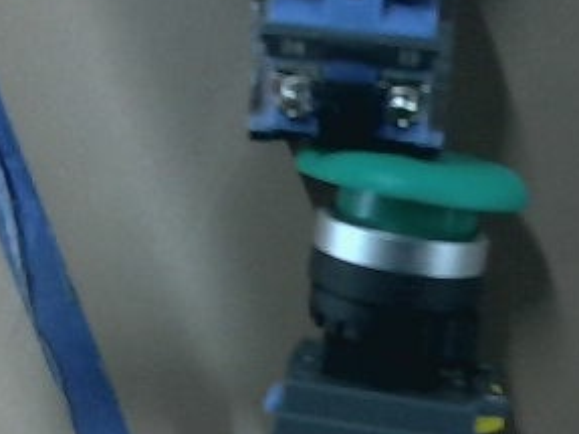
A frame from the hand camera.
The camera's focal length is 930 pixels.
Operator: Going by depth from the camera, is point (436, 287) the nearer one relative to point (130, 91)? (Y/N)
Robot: Y
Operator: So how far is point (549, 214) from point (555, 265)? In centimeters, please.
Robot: 1.0 cm
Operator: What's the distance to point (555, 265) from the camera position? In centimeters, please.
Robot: 17.3 cm
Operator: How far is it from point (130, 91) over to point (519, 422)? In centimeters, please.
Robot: 9.7 cm
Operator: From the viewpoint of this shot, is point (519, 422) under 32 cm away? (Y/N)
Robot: Y
